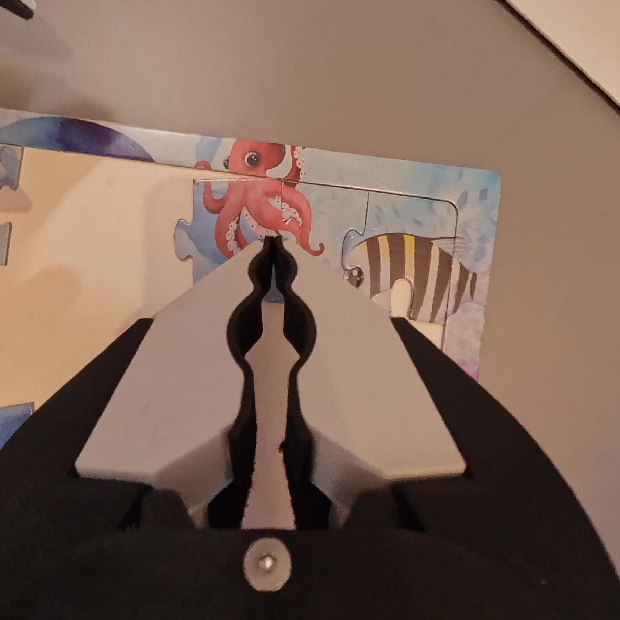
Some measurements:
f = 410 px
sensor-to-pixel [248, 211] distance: 15.5 centimeters
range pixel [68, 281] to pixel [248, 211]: 7.5 centimeters
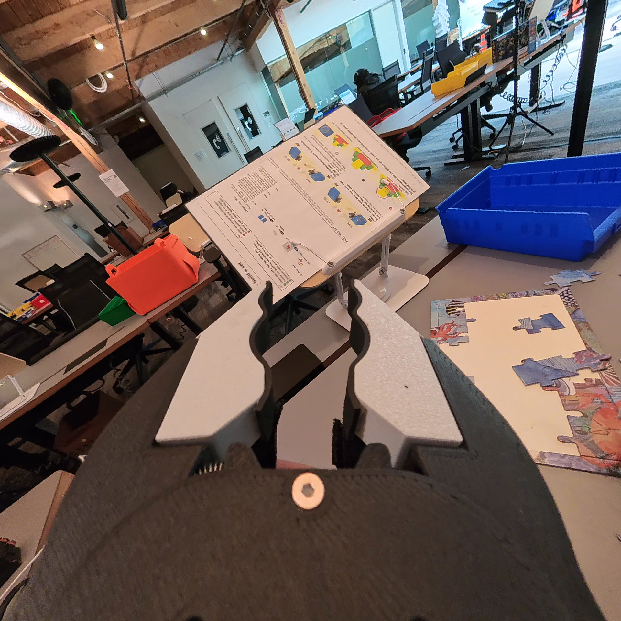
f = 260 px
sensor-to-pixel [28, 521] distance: 45.3 centimeters
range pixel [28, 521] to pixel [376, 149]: 97.3 centimeters
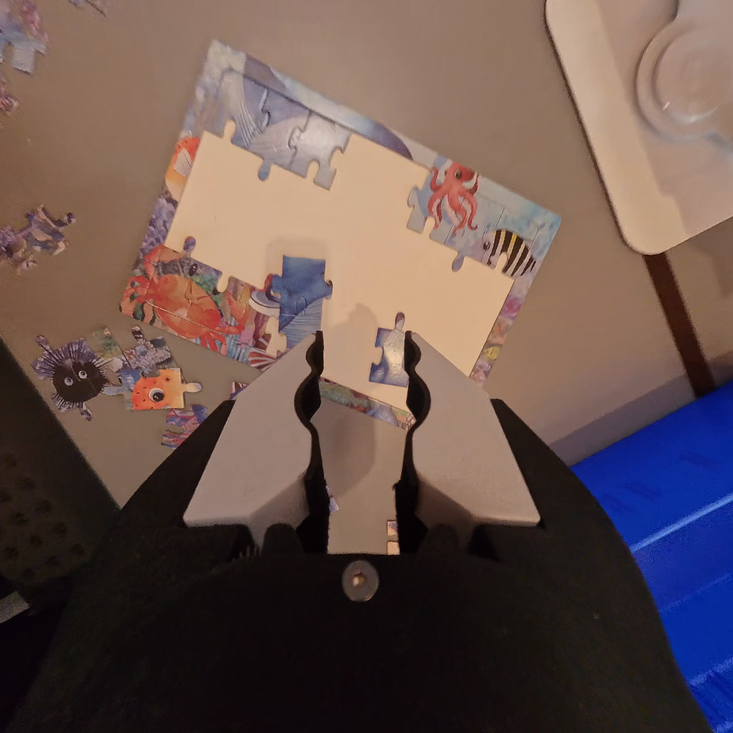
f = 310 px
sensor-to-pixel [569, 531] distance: 6.1 centimeters
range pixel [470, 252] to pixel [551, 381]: 13.6 centimeters
